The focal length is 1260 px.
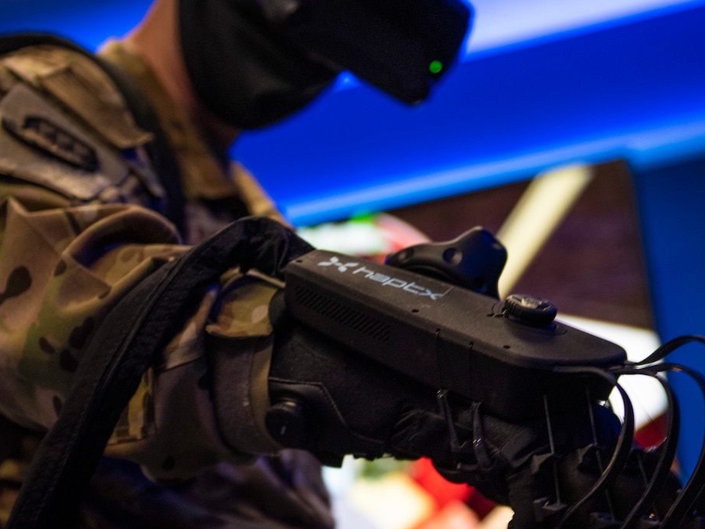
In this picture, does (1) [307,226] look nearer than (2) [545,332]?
No

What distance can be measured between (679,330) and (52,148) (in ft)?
6.88

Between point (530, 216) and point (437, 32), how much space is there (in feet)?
4.97

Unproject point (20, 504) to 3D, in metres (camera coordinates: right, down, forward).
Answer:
(-0.21, 0.15, 0.80)

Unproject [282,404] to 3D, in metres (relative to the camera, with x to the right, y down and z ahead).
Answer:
(-0.04, 0.09, 0.77)

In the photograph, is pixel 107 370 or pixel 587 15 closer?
pixel 107 370

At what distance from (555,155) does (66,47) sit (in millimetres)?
1936

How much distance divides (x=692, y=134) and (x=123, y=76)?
1988mm

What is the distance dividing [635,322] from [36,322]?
200 cm

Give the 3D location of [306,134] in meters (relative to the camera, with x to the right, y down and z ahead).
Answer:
(-0.11, -0.31, 3.01)

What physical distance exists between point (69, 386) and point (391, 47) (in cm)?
68

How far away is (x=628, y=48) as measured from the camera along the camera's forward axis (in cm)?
276

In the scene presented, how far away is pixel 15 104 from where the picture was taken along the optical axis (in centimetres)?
107

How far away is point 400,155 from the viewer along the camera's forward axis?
305 cm

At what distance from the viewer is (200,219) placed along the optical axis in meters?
1.37

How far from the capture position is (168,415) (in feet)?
2.67

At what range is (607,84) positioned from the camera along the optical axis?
9.31ft

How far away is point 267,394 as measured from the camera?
2.59 feet

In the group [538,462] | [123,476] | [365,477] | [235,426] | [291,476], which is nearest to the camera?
[538,462]

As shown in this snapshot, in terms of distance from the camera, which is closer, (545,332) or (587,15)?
(545,332)

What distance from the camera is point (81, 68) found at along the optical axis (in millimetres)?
1217

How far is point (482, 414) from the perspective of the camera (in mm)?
720

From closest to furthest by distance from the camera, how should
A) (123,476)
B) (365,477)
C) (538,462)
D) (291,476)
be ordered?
(538,462), (123,476), (291,476), (365,477)
